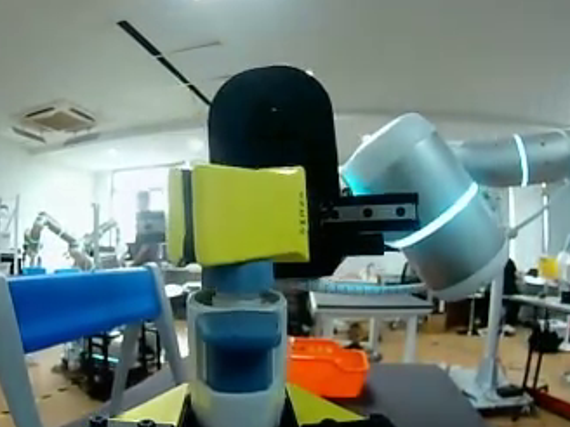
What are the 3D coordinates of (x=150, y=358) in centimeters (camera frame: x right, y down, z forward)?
(-110.7, 120.9, 275.9)

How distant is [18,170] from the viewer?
14.227 ft

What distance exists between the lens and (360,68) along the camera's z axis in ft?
10.172

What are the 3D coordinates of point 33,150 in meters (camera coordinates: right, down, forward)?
(-3.741, -1.066, 4.600)

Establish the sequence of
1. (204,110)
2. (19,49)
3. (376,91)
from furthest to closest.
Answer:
(204,110)
(376,91)
(19,49)

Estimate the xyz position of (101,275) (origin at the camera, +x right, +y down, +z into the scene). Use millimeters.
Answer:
(-206, 68, 376)

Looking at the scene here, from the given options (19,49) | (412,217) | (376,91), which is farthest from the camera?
(376,91)

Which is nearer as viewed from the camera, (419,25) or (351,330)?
(419,25)

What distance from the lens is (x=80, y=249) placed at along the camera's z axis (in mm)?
2667

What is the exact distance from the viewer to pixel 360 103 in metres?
3.898

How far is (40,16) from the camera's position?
6.152ft

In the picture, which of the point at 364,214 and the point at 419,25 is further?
the point at 419,25

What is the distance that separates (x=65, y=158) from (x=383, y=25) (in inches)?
198.44

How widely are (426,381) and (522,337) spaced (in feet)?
14.650

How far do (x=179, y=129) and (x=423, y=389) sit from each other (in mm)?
4224

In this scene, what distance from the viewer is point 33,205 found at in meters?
4.604

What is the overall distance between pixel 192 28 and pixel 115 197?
4.132m

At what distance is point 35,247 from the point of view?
2.546m

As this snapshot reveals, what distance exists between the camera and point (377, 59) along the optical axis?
114.86 inches

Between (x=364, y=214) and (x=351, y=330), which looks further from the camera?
(x=351, y=330)

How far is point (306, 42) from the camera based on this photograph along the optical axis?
2689 mm

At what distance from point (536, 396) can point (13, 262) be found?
587.4 cm

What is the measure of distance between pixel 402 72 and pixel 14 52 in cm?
334.5
